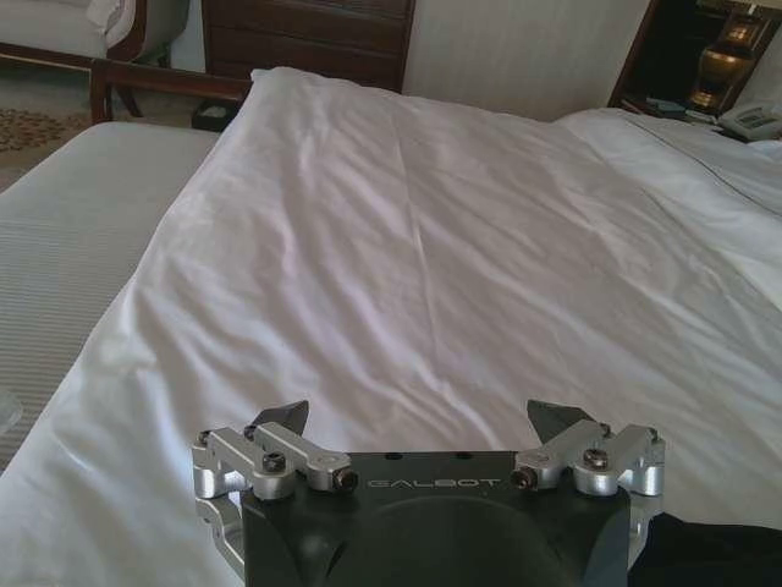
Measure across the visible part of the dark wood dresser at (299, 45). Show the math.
Real size: about 115.1 cm
Opposite edges: (205, 45), (407, 45)
Size in the image = 407 - 205 = 202 px
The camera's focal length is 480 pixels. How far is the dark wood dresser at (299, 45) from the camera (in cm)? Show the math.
Depth = focal length * real size / size in the image = 480 * 115.1 / 202 = 273.5 cm
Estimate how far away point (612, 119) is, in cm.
151.4
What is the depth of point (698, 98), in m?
2.27
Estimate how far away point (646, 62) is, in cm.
320.3
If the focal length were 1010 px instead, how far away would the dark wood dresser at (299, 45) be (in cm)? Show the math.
Depth = focal length * real size / size in the image = 1010 * 115.1 / 202 = 575.5 cm
